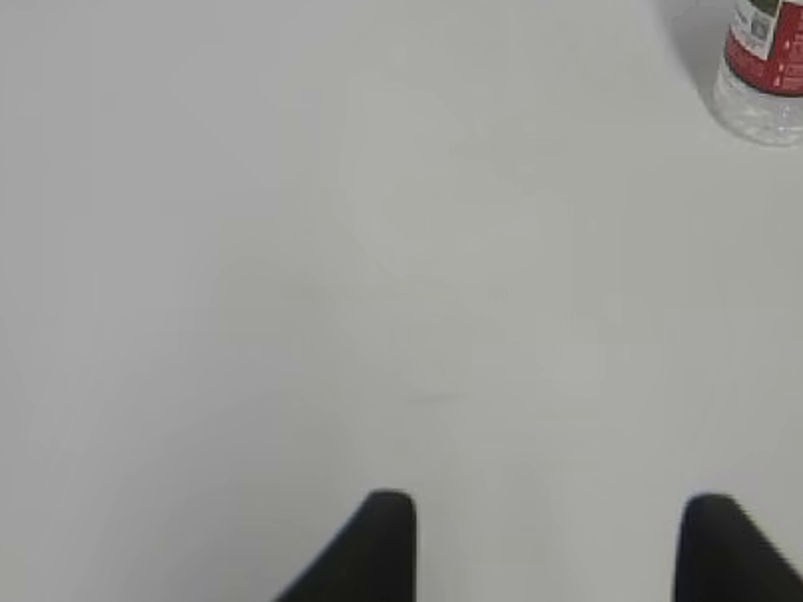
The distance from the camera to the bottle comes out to 42.9 cm.
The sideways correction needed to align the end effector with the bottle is 11.0 cm right.
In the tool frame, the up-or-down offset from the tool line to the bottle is 3.1 cm up.
